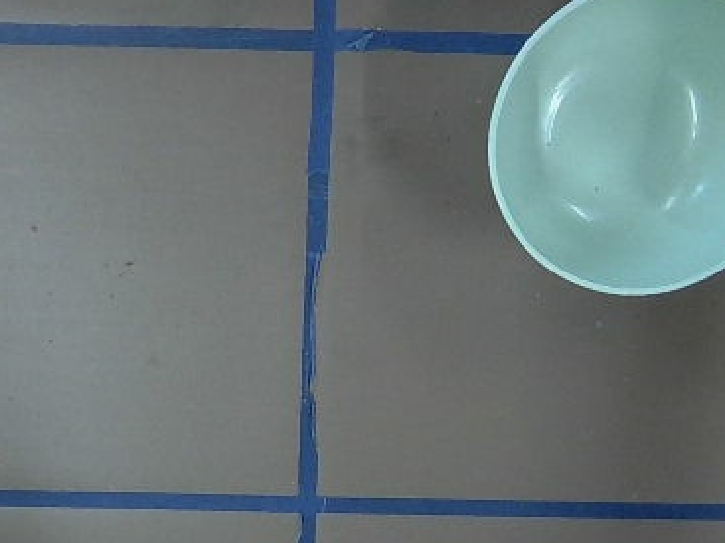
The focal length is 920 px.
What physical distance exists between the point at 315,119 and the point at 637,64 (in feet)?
0.499

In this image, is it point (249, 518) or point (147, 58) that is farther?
point (249, 518)

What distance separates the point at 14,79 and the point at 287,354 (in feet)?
0.616

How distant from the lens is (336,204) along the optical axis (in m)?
0.453

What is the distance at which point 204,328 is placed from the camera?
1.518 ft

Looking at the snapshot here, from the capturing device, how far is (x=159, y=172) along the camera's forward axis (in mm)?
444

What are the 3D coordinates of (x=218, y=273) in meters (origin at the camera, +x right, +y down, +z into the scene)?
(-0.072, 0.001, 0.457)

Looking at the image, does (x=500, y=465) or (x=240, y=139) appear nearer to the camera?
(x=240, y=139)

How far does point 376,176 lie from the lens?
1.480 ft

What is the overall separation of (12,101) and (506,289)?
258 millimetres

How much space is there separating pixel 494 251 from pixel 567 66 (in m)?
0.095

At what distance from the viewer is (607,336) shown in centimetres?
47.6

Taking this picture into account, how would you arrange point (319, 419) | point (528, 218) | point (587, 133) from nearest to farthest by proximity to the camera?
point (528, 218), point (587, 133), point (319, 419)

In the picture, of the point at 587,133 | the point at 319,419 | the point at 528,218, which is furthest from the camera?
the point at 319,419

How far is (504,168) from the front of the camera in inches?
16.18

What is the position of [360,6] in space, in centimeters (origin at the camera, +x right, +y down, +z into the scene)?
(-0.1, -12.4, 43.3)

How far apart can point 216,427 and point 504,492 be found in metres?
0.157

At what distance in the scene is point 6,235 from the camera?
44.6 cm

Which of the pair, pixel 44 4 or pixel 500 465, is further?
pixel 500 465

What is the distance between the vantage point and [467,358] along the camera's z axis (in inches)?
18.67

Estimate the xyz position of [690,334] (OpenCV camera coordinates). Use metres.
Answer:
(0.167, 0.032, 0.478)

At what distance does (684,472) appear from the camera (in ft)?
1.626

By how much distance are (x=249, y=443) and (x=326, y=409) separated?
1.75 inches
